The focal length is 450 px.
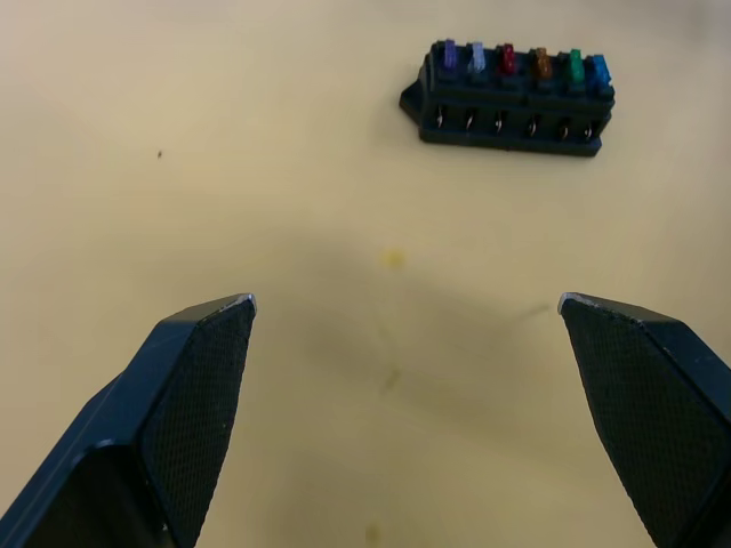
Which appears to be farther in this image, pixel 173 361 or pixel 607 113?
pixel 607 113

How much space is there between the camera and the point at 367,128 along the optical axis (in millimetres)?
229

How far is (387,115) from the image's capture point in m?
0.234

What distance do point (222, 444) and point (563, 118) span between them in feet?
0.688

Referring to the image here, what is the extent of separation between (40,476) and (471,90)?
0.206 metres

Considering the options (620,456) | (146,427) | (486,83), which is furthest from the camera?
(486,83)

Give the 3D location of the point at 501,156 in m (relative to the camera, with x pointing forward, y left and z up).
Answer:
(0.225, -0.069, 0.057)

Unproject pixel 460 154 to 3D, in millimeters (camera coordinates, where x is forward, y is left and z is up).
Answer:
(224, -48, 58)

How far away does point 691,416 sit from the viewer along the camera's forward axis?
0.063 metres

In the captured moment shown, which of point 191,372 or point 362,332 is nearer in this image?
point 191,372

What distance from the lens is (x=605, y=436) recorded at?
3.37 inches

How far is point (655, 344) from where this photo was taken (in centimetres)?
7.1

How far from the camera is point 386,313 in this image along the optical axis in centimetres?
16.3

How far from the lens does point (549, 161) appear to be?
0.226 meters

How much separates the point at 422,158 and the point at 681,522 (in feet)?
0.596

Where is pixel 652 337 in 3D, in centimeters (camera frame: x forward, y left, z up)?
(7.2, -4.6, -1.1)

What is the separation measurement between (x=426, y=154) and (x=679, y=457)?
0.179 metres

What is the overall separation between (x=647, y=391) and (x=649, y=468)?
1.3 cm

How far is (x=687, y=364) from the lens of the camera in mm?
66

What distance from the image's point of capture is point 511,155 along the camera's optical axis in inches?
8.91

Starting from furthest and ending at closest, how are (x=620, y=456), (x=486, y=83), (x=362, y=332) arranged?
1. (x=486, y=83)
2. (x=362, y=332)
3. (x=620, y=456)

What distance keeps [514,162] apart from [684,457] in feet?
0.595

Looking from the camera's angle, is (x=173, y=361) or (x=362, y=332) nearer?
(x=173, y=361)
